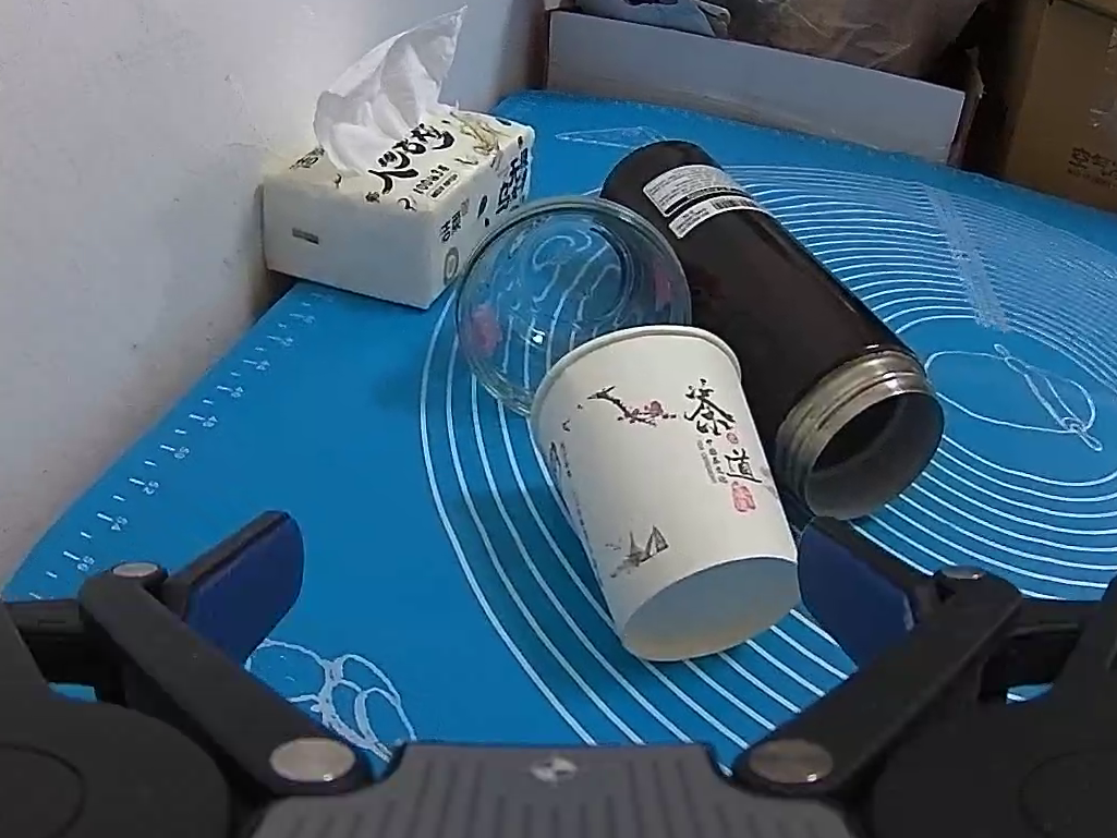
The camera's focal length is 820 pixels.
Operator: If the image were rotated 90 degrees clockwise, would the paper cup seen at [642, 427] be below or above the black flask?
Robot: above
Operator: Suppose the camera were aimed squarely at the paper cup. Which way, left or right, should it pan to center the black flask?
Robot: right
